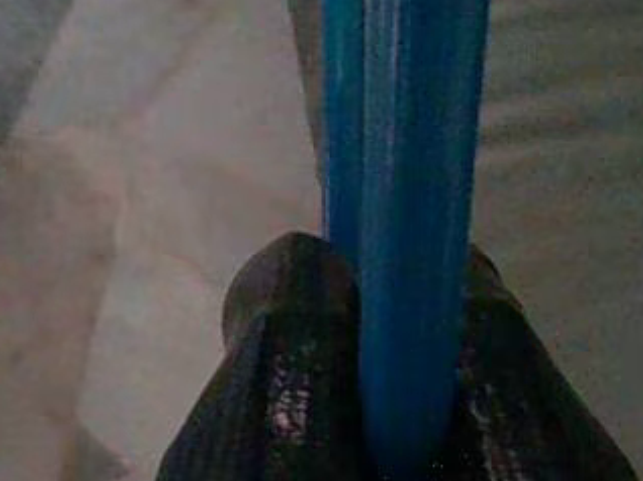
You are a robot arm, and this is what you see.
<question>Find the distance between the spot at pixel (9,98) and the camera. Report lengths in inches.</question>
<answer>It's about 29.8 inches away.</answer>
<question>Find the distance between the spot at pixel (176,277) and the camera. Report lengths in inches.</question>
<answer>It's about 28.3 inches away.</answer>
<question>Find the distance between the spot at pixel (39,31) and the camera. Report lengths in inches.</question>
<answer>It's about 30.9 inches away.</answer>
